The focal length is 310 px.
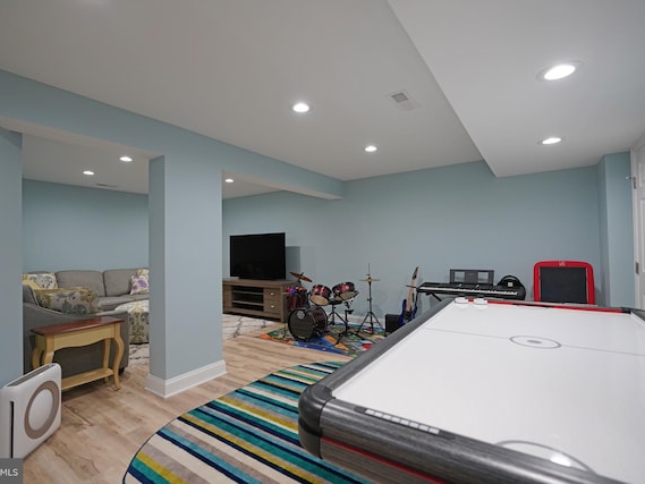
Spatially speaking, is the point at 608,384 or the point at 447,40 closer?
the point at 608,384

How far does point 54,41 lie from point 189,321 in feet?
7.20

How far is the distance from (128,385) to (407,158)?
396 centimetres

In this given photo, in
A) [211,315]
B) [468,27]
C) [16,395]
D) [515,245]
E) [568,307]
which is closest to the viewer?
[468,27]

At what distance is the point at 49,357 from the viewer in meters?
2.29

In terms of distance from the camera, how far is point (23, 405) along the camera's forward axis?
5.87 ft

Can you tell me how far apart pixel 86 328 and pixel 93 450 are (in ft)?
3.28

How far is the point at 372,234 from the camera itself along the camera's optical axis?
5102 mm

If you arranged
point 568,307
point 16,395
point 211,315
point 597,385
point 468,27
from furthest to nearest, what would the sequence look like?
1. point 211,315
2. point 568,307
3. point 16,395
4. point 468,27
5. point 597,385

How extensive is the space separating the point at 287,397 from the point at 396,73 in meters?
2.57

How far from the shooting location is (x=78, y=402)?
8.29ft

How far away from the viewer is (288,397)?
2.62m

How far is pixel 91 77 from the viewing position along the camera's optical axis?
1975 millimetres

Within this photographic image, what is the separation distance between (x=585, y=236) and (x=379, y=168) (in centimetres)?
256

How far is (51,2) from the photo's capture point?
1.37 meters

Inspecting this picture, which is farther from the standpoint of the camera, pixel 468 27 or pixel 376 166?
pixel 376 166

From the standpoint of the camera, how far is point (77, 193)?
5.33 meters

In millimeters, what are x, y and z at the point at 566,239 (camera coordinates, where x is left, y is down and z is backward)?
(-2890, -28, -3892)

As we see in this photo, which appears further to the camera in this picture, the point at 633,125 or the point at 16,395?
the point at 633,125

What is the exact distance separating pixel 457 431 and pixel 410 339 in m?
0.81

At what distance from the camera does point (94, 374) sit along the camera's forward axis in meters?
2.71

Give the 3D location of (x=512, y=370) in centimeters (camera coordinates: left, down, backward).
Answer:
(-67, 46, -115)

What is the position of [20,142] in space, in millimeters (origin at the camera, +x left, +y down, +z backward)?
(2122, -701, -2099)
